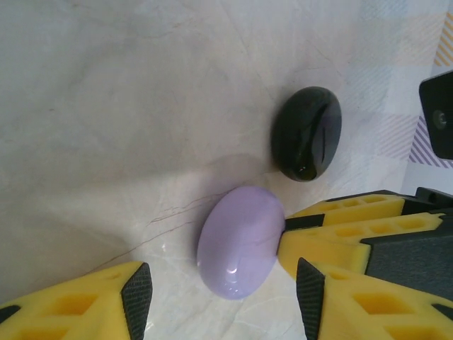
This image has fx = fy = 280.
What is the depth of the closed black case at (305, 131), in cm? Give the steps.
Physical size ≈ 4.7 cm
Edges: (292, 179), (318, 86)
Size in the image = √((318 - 292)² + (179 - 86)²) = 97 px
Depth = focal length · physical size / size in the image = 280 · 4.7 / 97 = 13.6 cm
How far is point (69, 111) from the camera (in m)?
0.069
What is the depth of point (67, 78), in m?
0.067
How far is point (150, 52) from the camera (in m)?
0.082
